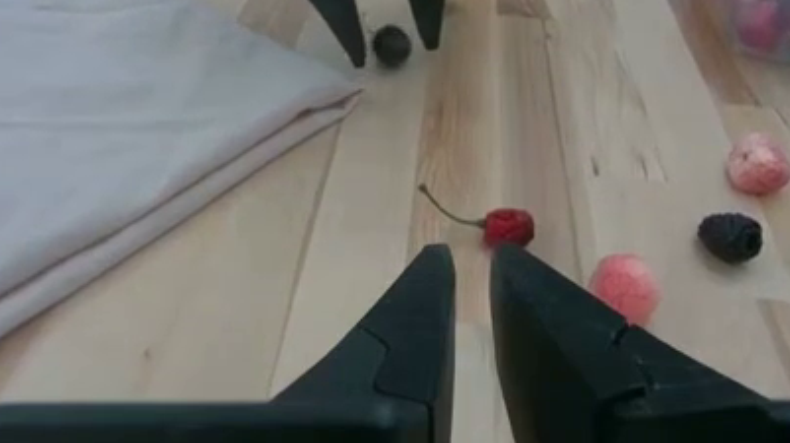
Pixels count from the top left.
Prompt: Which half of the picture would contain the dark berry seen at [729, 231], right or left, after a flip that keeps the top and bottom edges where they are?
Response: Left.

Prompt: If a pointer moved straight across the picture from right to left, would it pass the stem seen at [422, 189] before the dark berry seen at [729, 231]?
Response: No.

